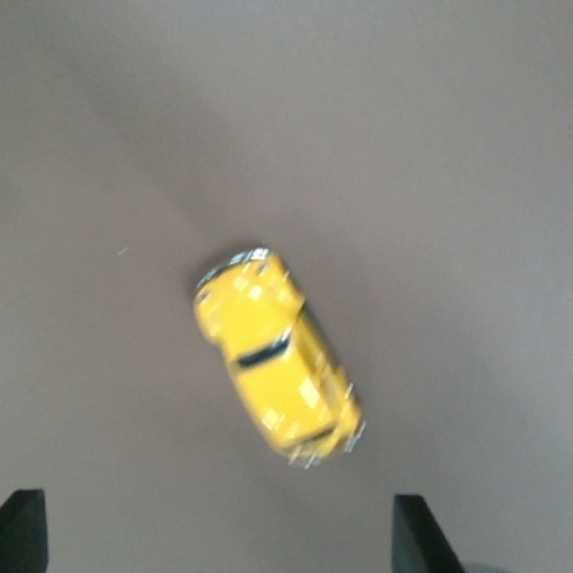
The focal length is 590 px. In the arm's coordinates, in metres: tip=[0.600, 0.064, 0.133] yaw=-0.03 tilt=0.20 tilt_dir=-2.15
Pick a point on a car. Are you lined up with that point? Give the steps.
Car: pixel (298, 396)
Where the gripper would land: (262, 352)
Offset right in the picture ~ 0.017 m
Offset up in the picture ~ -0.021 m
Picture right, in the arm's axes = (cos(yaw), sin(yaw)) = (cos(-0.03), sin(-0.03)) = (1.000, -0.030)
Picture up, in the arm's axes = (-sin(yaw), cos(yaw)) = (0.030, 1.000)
Move = offset right * picture right + offset up * picture up = 0.017 * (1.000, -0.030) + (-0.021) * (0.030, 1.000) = (0.016, -0.022) m
New position = tip + move = (0.600, 0.064) + (0.016, -0.022) = (0.616, 0.042) m
Distance to move = sqrt(0.016**2 + (-0.022)**2) = 0.027 m
Lined up (within 0.02 m)? 0.027 >= 0.02, so no
